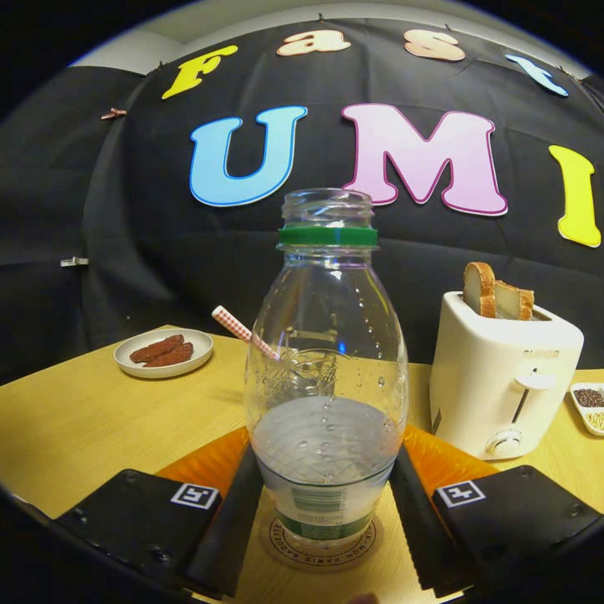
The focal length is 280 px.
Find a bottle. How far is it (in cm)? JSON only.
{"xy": [325, 370], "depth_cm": 8.3}
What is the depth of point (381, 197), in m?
0.472
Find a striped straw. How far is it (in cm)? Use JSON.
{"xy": [221, 315], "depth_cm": 25.2}
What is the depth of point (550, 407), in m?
0.162
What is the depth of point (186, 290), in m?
0.667
